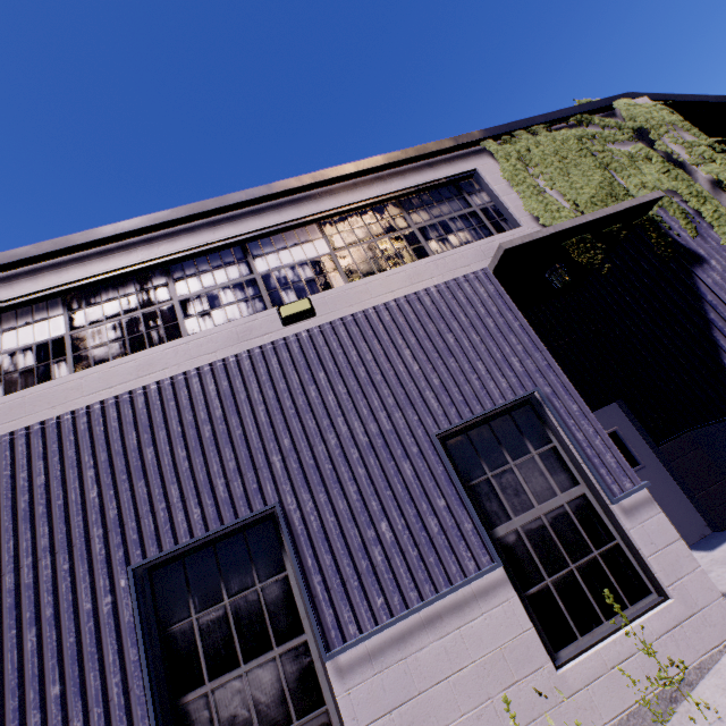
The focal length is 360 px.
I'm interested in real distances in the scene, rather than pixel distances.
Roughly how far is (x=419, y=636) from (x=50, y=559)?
3.82 metres

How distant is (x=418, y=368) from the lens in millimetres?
4797

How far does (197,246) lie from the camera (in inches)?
218

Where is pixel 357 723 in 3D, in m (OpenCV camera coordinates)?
(-0.05, 3.25, 3.28)

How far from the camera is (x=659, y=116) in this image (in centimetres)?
698

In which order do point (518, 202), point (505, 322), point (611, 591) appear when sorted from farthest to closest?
point (518, 202)
point (505, 322)
point (611, 591)

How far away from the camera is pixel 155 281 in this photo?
5398mm

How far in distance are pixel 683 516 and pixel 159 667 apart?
7.90m

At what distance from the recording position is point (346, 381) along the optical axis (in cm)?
468

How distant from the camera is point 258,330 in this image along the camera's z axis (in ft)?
16.2

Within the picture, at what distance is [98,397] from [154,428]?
861mm

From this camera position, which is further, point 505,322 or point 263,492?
point 505,322

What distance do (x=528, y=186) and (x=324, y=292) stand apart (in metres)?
4.06

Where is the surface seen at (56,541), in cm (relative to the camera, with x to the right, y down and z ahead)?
(-321, 187, 379)

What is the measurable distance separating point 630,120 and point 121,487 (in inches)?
405

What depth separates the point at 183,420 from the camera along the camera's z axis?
4.39 m

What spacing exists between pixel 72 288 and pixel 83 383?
1657mm

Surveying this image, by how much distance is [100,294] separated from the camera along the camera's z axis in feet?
17.3

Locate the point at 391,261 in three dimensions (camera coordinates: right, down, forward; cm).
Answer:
(46, -160, 573)

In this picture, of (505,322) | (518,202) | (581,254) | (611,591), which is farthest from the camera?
(518,202)

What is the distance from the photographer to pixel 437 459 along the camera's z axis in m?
4.30

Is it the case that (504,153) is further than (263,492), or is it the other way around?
(504,153)

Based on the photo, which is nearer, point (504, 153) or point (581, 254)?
point (581, 254)
